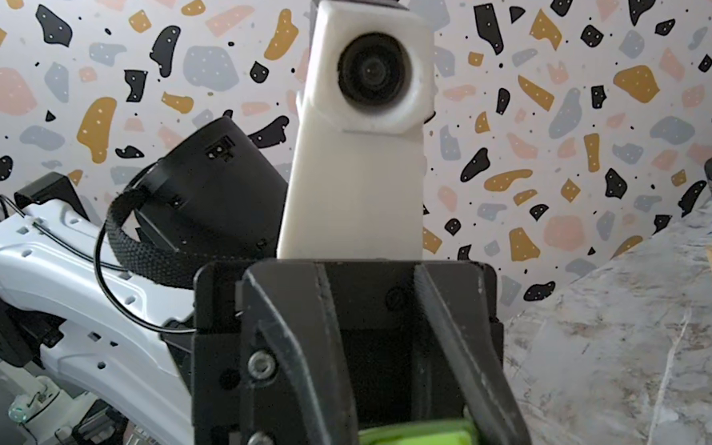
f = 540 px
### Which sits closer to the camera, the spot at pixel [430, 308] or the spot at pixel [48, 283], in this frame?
spot at pixel [430, 308]

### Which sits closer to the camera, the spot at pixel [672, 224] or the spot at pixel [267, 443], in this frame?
spot at pixel [267, 443]

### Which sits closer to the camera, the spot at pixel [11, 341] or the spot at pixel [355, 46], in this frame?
spot at pixel [355, 46]

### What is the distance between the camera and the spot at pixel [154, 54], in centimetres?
68.3

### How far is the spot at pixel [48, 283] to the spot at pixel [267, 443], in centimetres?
29.0

